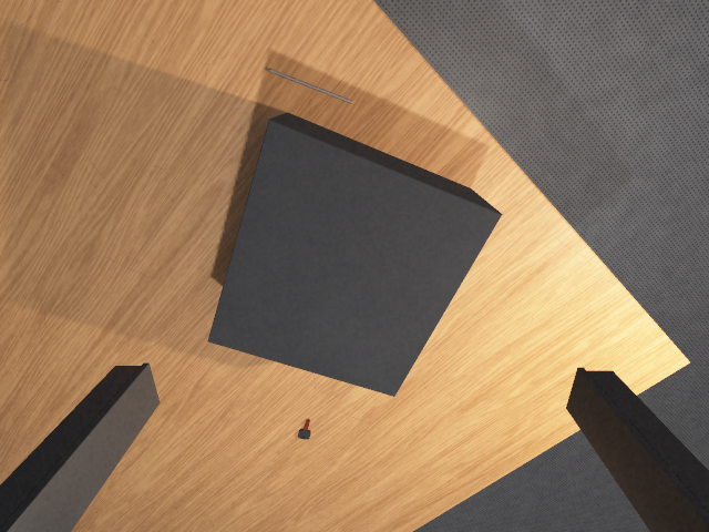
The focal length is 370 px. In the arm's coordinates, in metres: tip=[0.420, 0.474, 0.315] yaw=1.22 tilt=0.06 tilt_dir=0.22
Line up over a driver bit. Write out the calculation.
Driver bit: pixel (310, 85)
Where the gripper would land: (353, 172)
Error right in the picture ≈ -0.040 m
Error up in the picture ≈ 0.066 m
Picture right, in the arm's axes = (cos(yaw), sin(yaw)) = (cos(1.22), sin(1.22)) = (0.344, 0.939)
Picture up, in the arm's axes = (-sin(yaw), cos(yaw)) = (-0.939, 0.344)
Move = error right × picture right + error up × picture up = -0.040 × (0.344, 0.939) + 0.066 × (-0.939, 0.344) = (-0.076, -0.015) m
New position = tip + move = (0.420, 0.474) + (-0.076, -0.015) = (0.344, 0.459) m
Length of the move = √((-0.076)² + (-0.015)²) = 0.077 m
Lined up already (within 0.02 m)? 0.077 ≥ 0.02, so no
